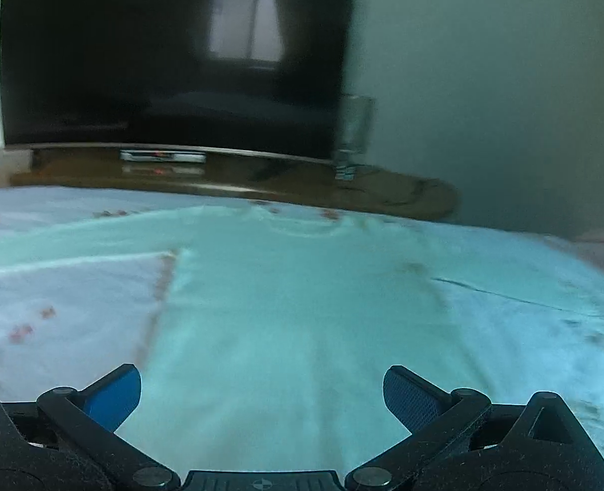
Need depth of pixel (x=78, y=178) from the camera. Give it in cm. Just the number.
101.3
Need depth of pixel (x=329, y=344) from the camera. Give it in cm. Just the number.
39.4
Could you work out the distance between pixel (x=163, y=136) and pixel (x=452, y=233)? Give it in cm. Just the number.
87.4
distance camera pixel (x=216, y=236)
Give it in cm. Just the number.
56.8
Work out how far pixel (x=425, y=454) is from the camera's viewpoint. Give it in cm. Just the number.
6.8
